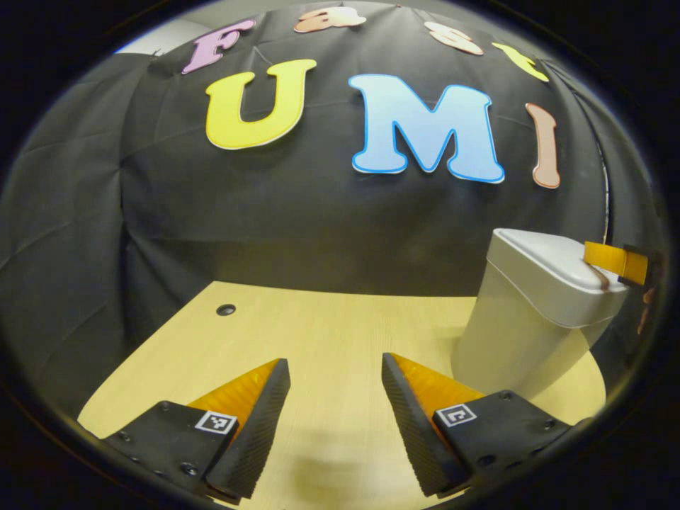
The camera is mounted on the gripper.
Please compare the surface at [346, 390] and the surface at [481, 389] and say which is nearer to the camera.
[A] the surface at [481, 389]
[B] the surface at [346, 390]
A

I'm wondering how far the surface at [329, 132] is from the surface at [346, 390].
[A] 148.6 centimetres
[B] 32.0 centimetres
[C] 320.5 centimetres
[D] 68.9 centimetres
D

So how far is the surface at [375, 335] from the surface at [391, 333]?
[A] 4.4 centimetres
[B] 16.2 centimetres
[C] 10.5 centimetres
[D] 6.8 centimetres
A

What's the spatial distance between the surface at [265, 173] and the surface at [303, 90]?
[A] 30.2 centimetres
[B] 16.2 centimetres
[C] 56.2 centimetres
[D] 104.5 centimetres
A

